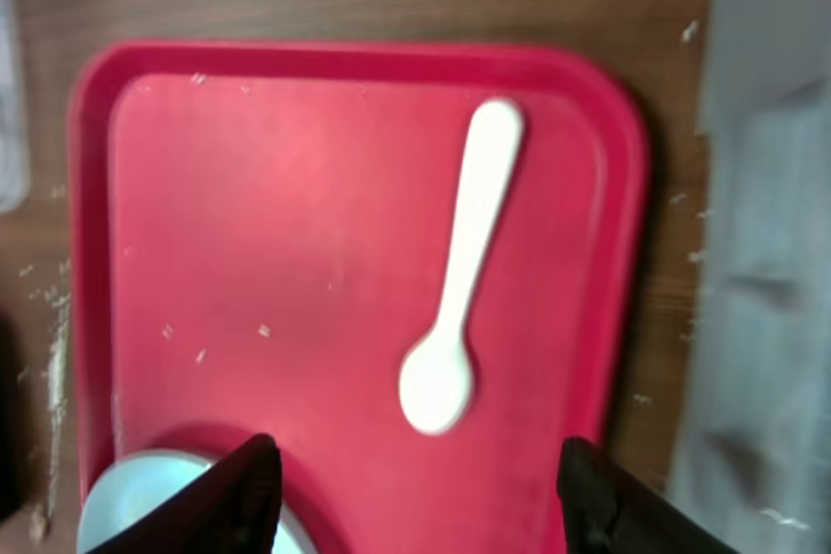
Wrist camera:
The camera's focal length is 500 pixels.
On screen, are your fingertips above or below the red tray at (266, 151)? below
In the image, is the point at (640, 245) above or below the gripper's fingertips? above
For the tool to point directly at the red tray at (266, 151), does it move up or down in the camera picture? up
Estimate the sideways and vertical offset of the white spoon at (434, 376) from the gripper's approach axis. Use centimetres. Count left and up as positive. (-0.7, -7.2)
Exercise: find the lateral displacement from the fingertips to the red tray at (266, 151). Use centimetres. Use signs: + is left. +7.9
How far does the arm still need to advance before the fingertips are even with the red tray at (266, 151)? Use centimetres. 18.5
